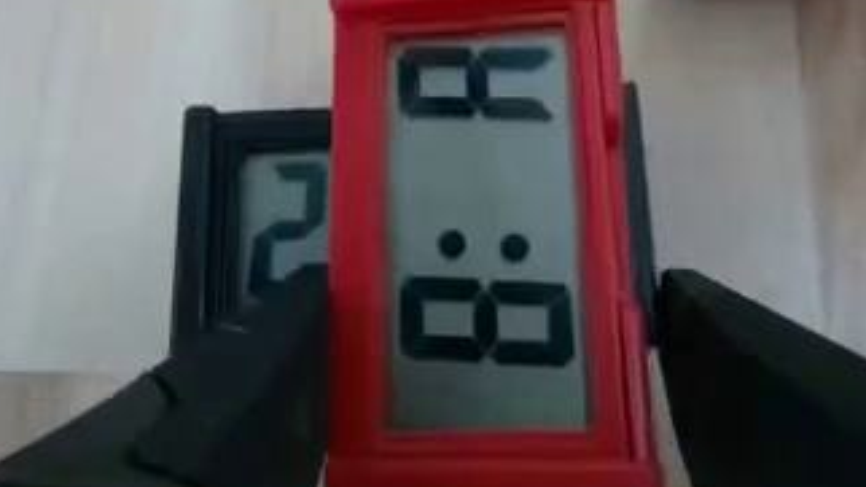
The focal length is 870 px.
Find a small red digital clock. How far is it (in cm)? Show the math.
Position in the image: (488, 334)
Opposite edges: (332, 231), (627, 231)
Span in the image = 627 - 332 = 295 px
Real span: about 3.3 cm
Distance = focal length * real span / span in the image = 870 * 3.3 / 295 = 9.7 cm
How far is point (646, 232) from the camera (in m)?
0.103
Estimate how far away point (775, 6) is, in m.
0.133
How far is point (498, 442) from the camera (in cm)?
9.1
